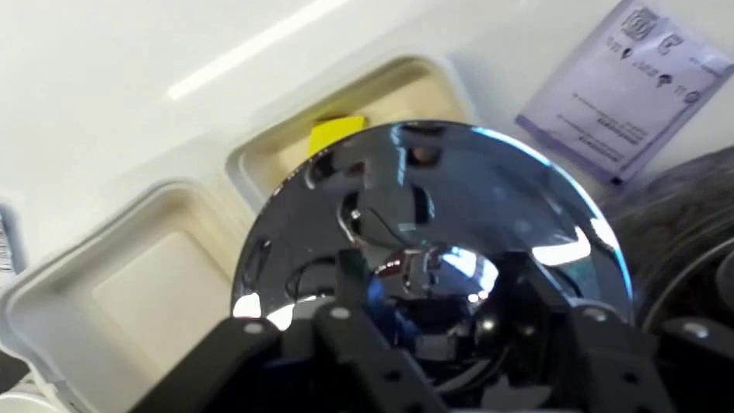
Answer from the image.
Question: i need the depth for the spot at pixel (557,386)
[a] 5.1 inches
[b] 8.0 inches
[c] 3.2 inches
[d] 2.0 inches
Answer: [a]

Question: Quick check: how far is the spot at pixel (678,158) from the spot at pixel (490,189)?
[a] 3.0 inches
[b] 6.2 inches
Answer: [b]

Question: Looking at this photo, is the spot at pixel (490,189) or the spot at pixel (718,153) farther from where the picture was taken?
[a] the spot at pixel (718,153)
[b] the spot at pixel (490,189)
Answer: [a]

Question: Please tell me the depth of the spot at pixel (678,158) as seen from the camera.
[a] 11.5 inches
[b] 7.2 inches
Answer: [a]

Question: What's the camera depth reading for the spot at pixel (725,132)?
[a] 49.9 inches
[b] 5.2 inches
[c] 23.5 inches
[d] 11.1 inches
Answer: [d]

